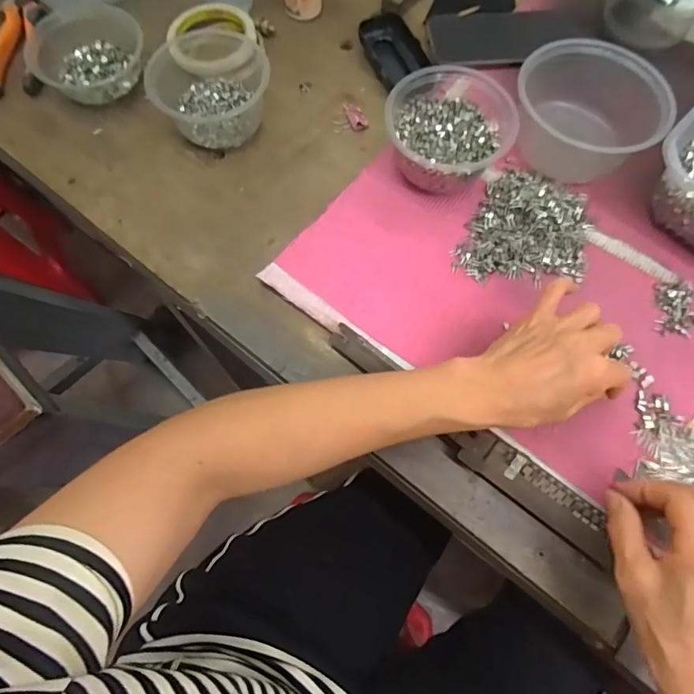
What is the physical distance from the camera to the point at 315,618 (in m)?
0.500

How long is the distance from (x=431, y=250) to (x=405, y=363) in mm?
116

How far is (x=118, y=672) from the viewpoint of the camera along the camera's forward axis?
0.203 m

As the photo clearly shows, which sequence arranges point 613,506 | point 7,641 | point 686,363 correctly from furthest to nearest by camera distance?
point 686,363, point 613,506, point 7,641

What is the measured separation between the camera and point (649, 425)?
1.245ft

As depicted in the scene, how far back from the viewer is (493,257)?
1.385 ft

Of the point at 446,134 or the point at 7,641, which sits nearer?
the point at 7,641

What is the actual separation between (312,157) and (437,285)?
0.634 feet

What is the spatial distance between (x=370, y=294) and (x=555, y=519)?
23.5 cm

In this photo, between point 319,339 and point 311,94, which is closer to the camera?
point 319,339

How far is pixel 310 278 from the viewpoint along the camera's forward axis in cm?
42.2

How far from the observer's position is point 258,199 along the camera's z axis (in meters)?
0.467

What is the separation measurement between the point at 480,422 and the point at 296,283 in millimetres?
203

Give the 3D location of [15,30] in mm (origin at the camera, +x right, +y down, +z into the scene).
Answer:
(-368, -351, 516)

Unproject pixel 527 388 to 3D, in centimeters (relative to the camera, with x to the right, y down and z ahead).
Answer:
(12.4, 2.8, 32.0)

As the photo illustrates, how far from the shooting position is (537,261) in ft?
1.409

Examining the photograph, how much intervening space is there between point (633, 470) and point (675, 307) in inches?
6.02

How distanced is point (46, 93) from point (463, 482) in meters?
0.583

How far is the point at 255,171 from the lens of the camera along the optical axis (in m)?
0.479

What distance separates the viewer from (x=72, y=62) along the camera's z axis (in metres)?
0.495

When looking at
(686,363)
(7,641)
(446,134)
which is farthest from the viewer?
(446,134)

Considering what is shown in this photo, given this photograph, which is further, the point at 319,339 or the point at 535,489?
the point at 319,339

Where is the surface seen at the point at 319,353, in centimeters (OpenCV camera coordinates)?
(-2.5, 0.6, 40.9)
